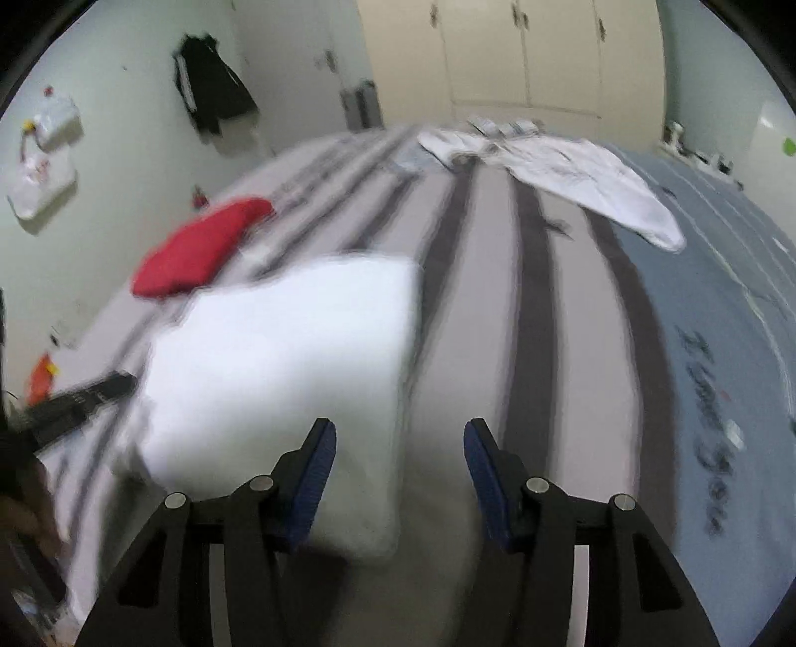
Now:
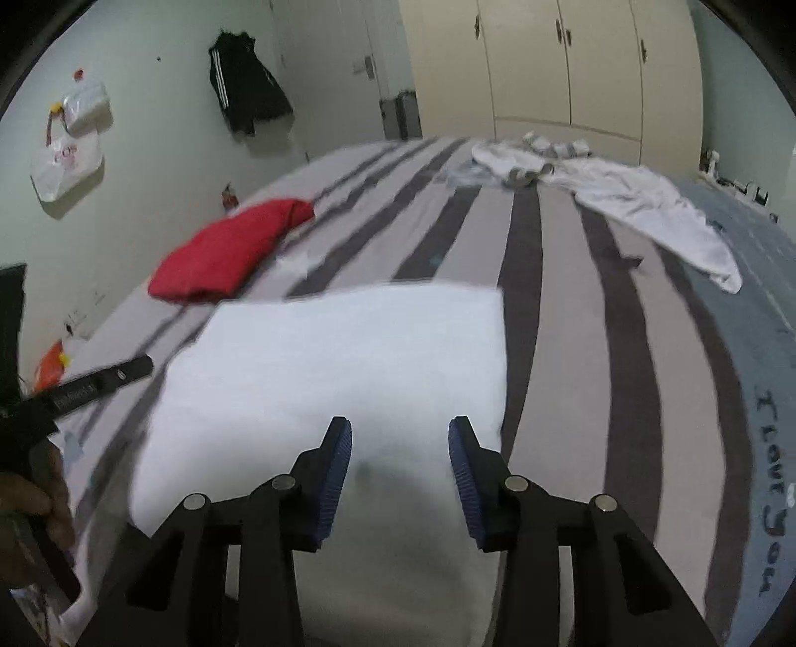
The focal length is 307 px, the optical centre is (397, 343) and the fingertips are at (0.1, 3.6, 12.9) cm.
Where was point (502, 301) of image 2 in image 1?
[414, 270]
